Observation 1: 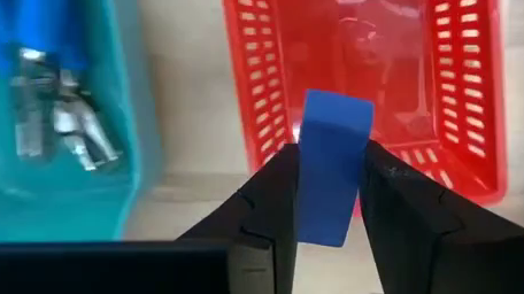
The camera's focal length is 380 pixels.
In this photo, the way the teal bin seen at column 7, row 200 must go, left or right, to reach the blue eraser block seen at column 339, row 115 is right.
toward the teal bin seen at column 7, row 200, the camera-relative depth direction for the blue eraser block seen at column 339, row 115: farther
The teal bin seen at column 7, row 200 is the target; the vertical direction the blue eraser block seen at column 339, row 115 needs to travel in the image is down.
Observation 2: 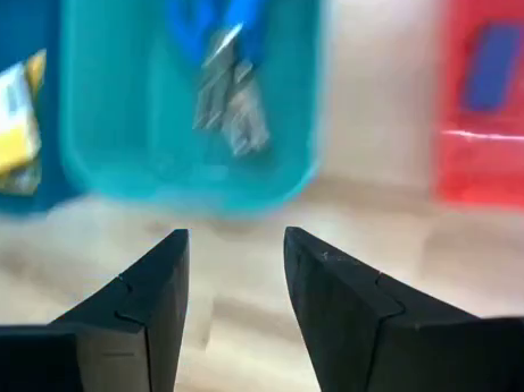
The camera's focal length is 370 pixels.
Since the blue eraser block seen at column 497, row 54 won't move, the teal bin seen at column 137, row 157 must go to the right in the image to meet it.
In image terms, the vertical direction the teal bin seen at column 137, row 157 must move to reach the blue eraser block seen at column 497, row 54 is up.
